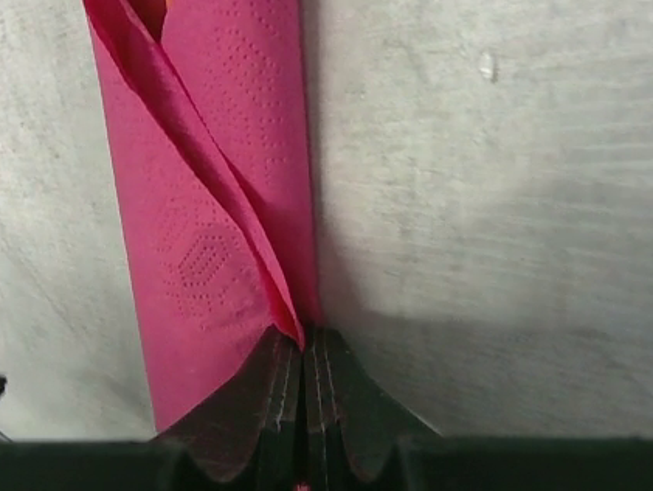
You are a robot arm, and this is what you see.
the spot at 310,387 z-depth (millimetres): 109
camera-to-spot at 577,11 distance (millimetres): 89
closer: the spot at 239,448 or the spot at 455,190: spot at 239,448
